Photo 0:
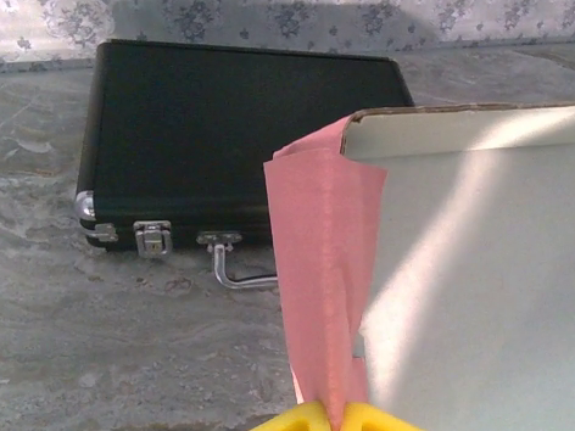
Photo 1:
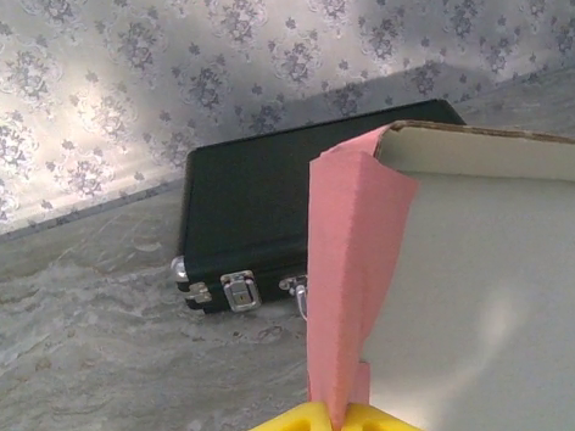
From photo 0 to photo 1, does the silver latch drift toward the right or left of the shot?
right
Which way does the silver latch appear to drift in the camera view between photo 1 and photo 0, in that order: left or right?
left
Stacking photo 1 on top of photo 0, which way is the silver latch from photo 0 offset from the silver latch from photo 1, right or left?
left
